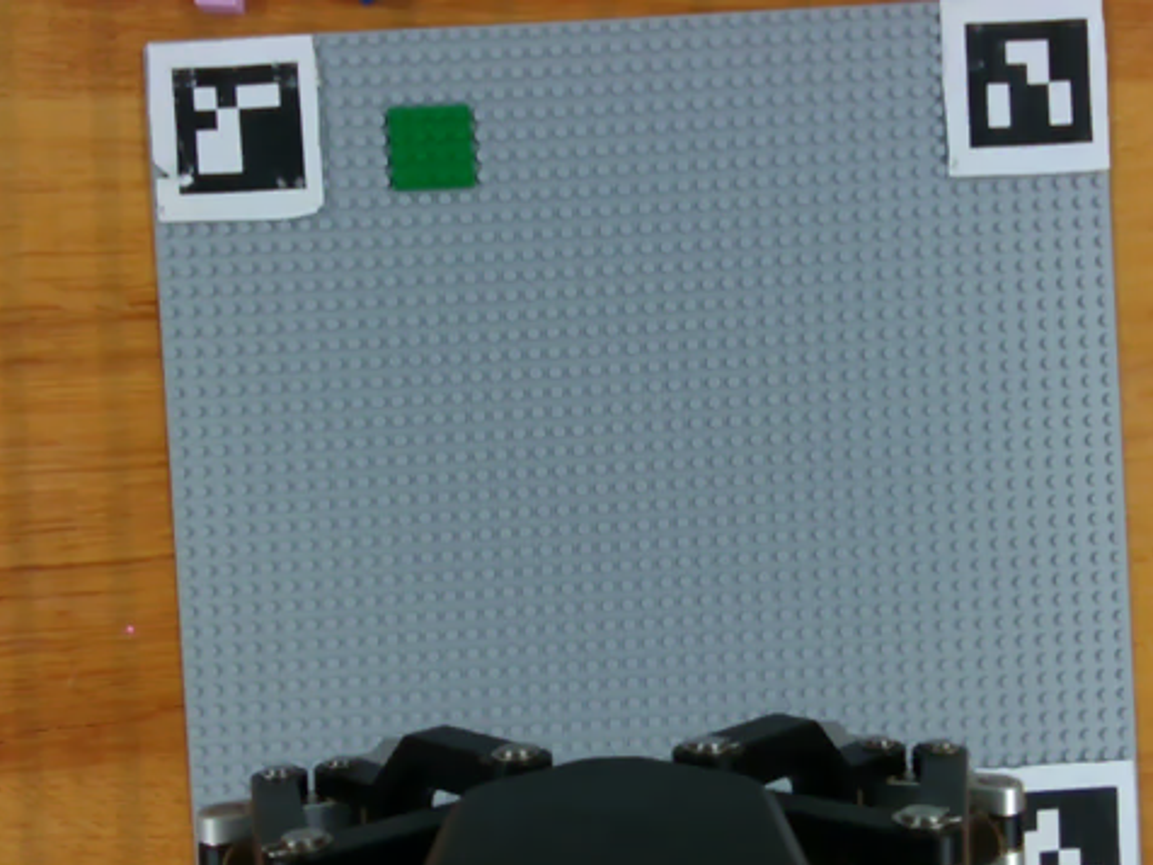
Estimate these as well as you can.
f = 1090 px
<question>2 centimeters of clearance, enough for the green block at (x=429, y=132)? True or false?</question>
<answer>False.</answer>
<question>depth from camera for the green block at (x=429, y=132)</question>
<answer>43.7 centimeters.</answer>
